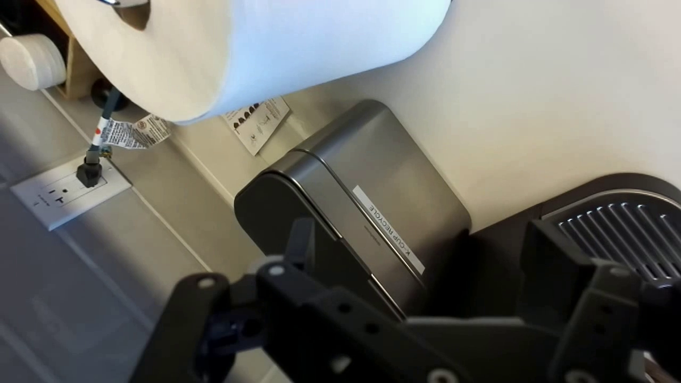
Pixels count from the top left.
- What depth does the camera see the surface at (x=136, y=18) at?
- About 21.9 cm
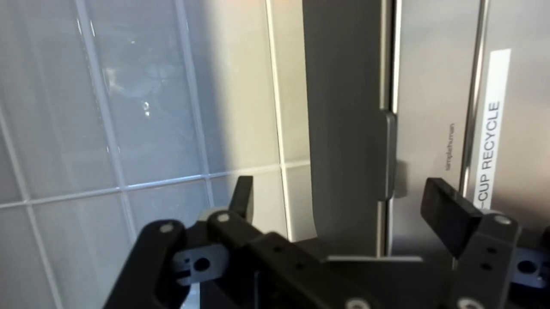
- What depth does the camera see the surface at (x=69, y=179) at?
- About 38.1 cm
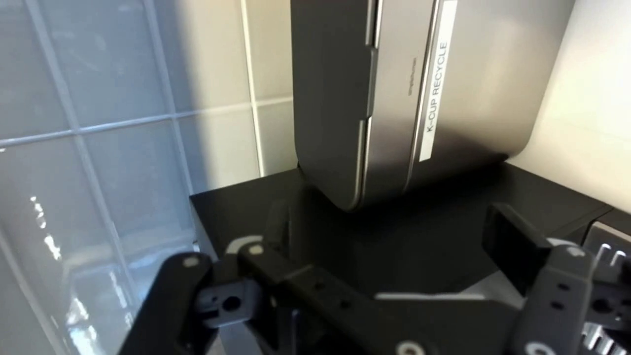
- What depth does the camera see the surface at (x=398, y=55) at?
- About 24.3 cm
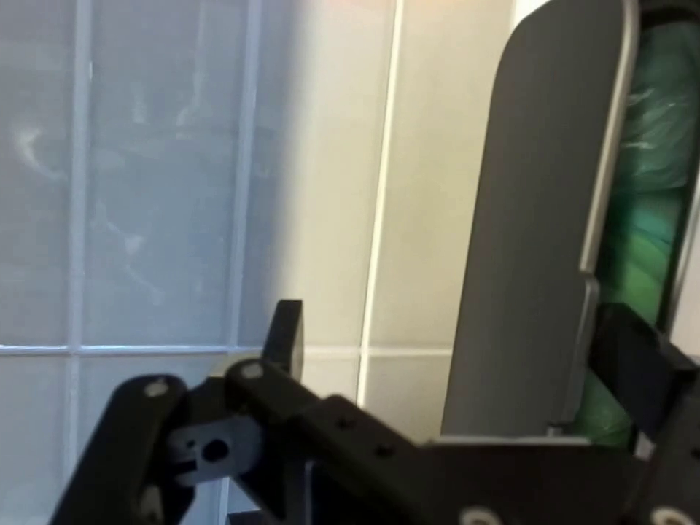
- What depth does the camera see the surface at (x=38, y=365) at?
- About 34.9 cm
